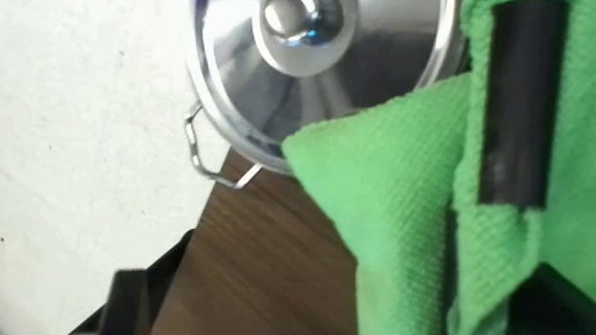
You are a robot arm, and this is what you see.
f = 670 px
For the lidded pot near (332, 25) and the point at (129, 105), whose distance to the camera is larger?
1: the lidded pot near (332, 25)
2: the point at (129, 105)
2: the point at (129, 105)
10 ft — is the point at (78, 17) closer than that to the camera?
1: No
2: Yes
2: Yes
Of the two, the point at (295, 184) and the point at (166, 148), which one is farther back?
1: the point at (166, 148)
2: the point at (295, 184)
1: the point at (166, 148)
distance camera the point at (167, 52)
1: 7 ft
2: 4 ft
3: 11 ft
2: 4 ft
Of the two, the point at (62, 112) and the point at (418, 148), which one is farther back?
1: the point at (62, 112)
2: the point at (418, 148)
1: the point at (62, 112)
How far is it from the lidded pot near (332, 25) over to the point at (129, 105)?
1: 3 ft
2: 4 ft
2: 4 ft
How long would a straight line from the point at (418, 148) to the point at (167, 52) be?
1: 4 ft
2: 8 ft
3: 3 ft
4: 6 ft
1: 4 ft
